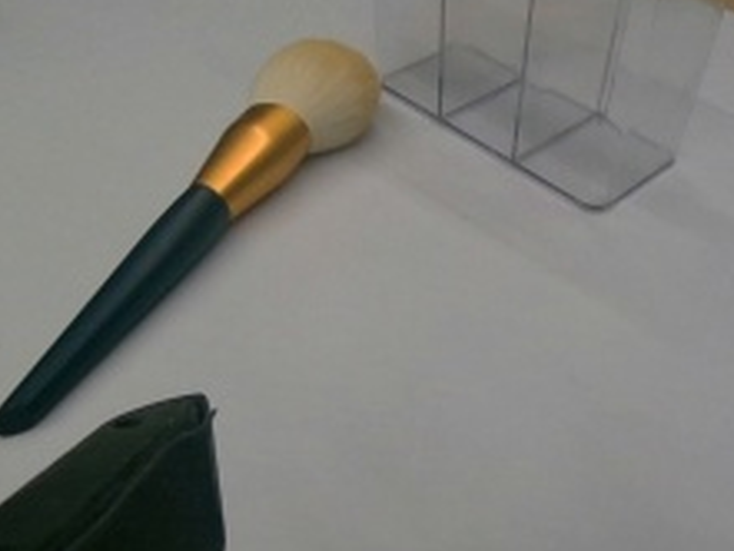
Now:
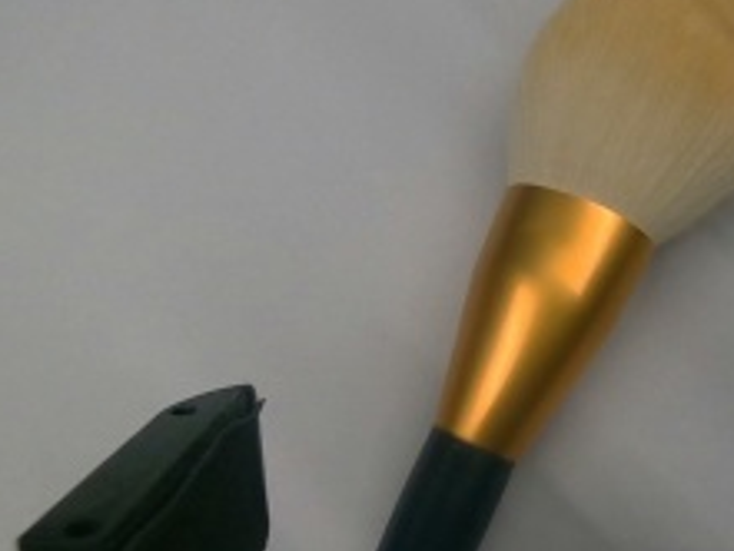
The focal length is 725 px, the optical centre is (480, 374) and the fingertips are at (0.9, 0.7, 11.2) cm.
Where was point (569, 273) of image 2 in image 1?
[279, 126]
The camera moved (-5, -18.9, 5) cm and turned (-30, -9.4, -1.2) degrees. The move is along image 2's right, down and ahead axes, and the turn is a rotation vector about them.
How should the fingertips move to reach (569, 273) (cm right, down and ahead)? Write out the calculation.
Match in image 1: (279, 126)
Lens distortion: small
With the camera's turn undone = (279, 126) rotated by (30, 9.4, 1.2) degrees = (360, -436)
Disparity in y = -436 − 273 = -709 px
Pixels from centre = -436 − 374 = -810 px
Depth = (focal length × move down − pixels from centre × move ahead) ÷ disparity = (725 × (-18.9) − (-810) × 5) ÷ (-709) = (-13702.5 − (-4050)) ÷ (-709) = -9652.5 ÷ (-709) = 13.6 cm
Right of the camera = (x − centre x) × depth ÷ focal length = (569 − 480) × 13.6 ÷ 725 = 1.7 cm
Down from the camera = (y − centre y) × depth ÷ focal length = (273 − 374) × 13.6 ÷ 725 = -1.9 cm
Offset = (right, down, depth) − fingertips = (1.7, -1.9, 13.6) − (0.9, 0.7, 11.2) = (0.8, -2.6, 2.4) cm
Would the fingertips close on that exact spot? no
